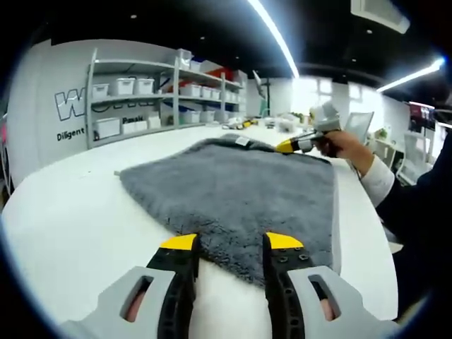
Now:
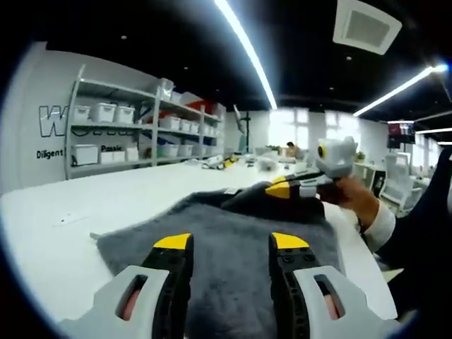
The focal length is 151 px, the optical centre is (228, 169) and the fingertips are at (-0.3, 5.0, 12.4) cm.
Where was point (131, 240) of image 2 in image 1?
[149, 169]
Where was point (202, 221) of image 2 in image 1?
[213, 156]
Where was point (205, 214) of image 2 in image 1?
[217, 152]
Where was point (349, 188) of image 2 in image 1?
[339, 138]
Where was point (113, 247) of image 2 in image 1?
[134, 174]
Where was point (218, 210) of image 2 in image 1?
[229, 149]
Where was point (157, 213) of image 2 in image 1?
[175, 152]
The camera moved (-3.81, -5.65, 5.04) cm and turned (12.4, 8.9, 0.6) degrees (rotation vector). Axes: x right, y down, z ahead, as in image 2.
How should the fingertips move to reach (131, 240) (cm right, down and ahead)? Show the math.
Same point in image 1: (149, 169)
Lens distortion: too large to triangulate
Depth by eye ≈ 18.2 cm
Right of the camera ≈ -15.5 cm
Down from the camera ≈ 11.2 cm
From the fingertips = (right, down, depth) - fingertips = (-15.5, 11.2, 18.2) - (-0.3, 5.0, 12.4) = (-15.2, 6.2, 5.8) cm
Would the fingertips close on that exact spot? no
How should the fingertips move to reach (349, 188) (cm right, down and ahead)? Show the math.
Same point in image 1: (339, 138)
Lens distortion: too large to triangulate
Depth by eye ≈ 21.6 cm
Right of the camera ≈ 23.0 cm
Down from the camera ≈ 3.5 cm
From the fingertips = (right, down, depth) - fingertips = (23.0, 3.5, 21.6) - (-0.3, 5.0, 12.4) = (23.3, -1.5, 9.2) cm
Would the fingertips close on that exact spot? no
